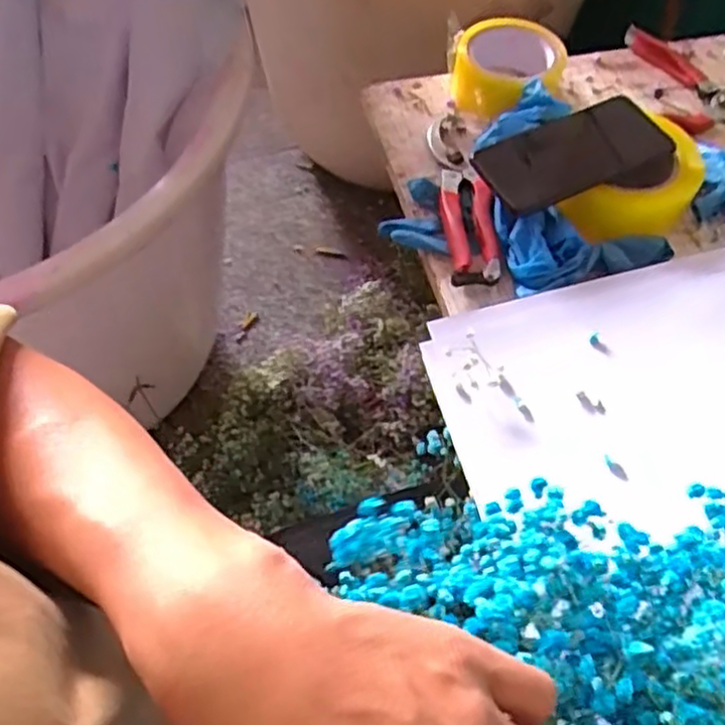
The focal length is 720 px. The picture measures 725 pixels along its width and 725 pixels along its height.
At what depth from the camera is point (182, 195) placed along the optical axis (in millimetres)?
674

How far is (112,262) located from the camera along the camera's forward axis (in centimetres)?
63.9

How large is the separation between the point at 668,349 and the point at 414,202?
9.60 inches

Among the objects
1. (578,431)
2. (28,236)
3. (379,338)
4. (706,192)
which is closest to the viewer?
(578,431)

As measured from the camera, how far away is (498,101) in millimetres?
665

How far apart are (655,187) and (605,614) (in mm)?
389

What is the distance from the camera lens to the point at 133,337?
0.74 meters

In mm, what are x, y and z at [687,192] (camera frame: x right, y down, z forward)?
(271, -141, 597)

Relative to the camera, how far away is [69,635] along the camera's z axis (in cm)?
26.1

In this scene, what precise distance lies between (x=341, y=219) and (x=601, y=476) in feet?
3.56

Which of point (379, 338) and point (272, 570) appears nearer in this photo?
point (272, 570)

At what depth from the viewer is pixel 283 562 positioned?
0.24 meters

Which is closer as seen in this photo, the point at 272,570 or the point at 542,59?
the point at 272,570

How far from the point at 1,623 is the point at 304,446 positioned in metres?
0.93

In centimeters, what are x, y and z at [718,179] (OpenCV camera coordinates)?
(31.6, -16.2, 63.6)

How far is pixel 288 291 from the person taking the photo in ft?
4.48

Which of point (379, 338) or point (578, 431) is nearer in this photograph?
point (578, 431)

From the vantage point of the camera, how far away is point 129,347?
29.21 inches

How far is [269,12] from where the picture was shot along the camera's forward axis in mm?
1098

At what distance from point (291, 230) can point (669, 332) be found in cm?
101.2

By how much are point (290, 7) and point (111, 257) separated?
627 mm

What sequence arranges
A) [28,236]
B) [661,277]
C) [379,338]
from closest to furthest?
[661,277] → [28,236] → [379,338]

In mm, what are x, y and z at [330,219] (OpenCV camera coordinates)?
(-66, -296, 1479)
